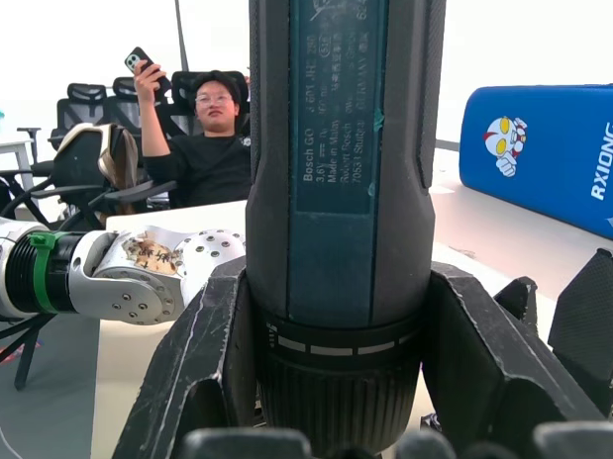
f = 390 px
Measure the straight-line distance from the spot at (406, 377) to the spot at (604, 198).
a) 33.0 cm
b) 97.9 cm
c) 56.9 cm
c) 56.9 cm
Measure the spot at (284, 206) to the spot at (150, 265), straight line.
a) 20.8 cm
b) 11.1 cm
a) 20.8 cm
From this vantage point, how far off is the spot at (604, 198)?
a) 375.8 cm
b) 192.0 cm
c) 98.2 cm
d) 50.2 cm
d) 50.2 cm
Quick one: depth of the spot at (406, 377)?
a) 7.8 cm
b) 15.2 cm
a) 7.8 cm
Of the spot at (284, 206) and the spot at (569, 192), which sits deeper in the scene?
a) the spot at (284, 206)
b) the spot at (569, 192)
b) the spot at (569, 192)
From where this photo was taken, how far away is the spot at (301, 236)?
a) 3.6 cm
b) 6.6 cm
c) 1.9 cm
b) 6.6 cm
